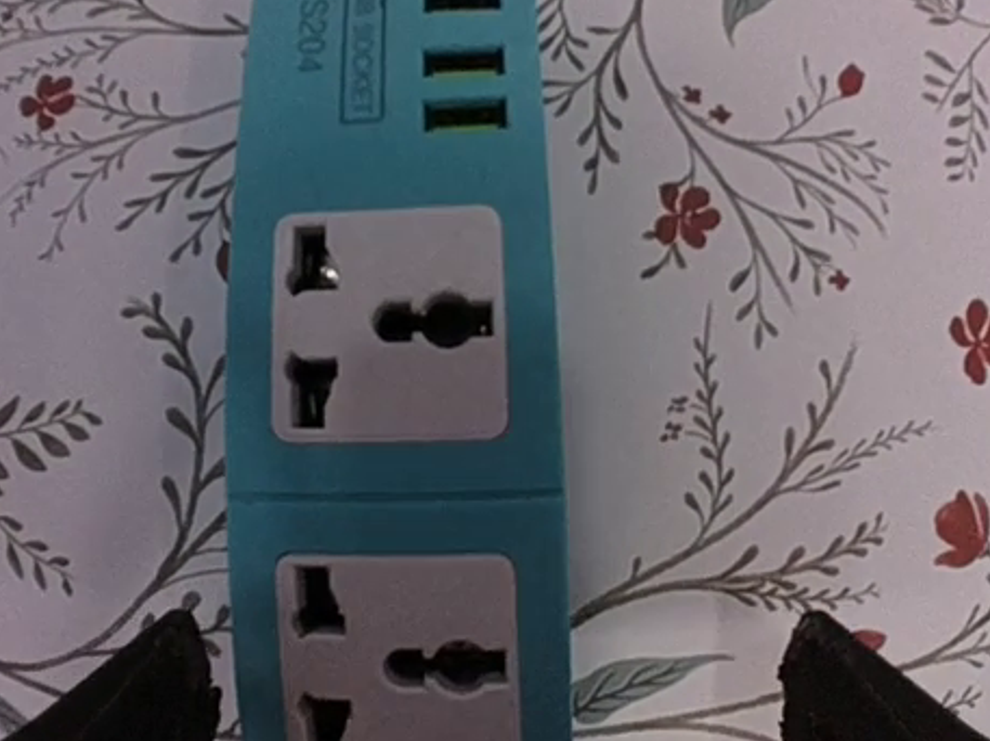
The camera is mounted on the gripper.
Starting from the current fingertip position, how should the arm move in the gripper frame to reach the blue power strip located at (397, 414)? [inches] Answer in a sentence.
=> 0.5 inches to the left, 1.1 inches up and 0.8 inches forward to get there.
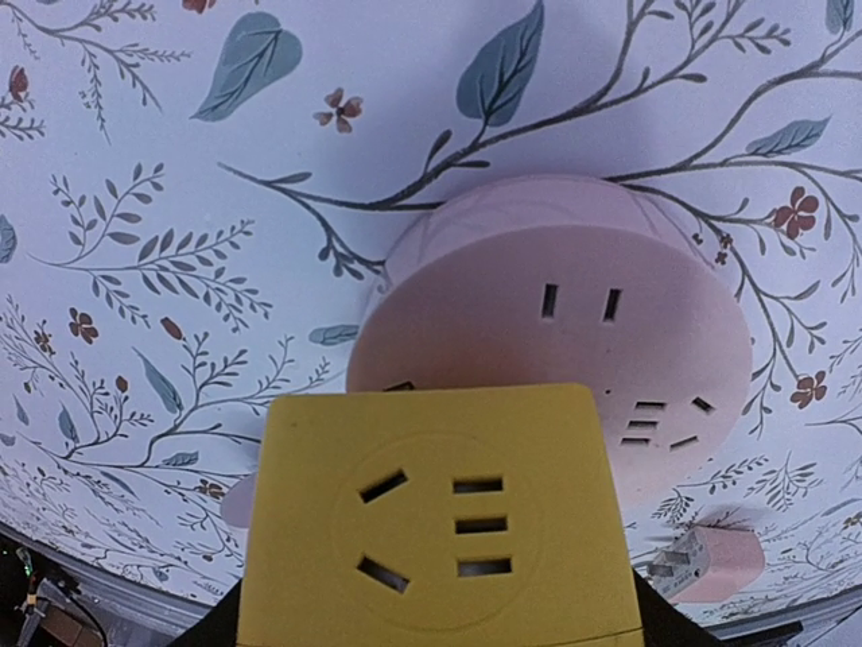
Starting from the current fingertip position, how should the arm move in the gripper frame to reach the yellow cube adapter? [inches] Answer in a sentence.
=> 0.1 inches to the left, 1.4 inches up and 0.7 inches back to get there.
